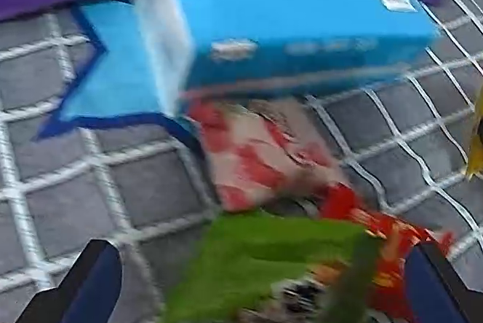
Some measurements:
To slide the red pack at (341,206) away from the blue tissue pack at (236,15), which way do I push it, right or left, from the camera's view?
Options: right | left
right
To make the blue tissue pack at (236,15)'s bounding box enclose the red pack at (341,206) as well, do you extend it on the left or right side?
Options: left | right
right
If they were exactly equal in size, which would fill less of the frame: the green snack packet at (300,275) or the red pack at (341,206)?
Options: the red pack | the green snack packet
the red pack
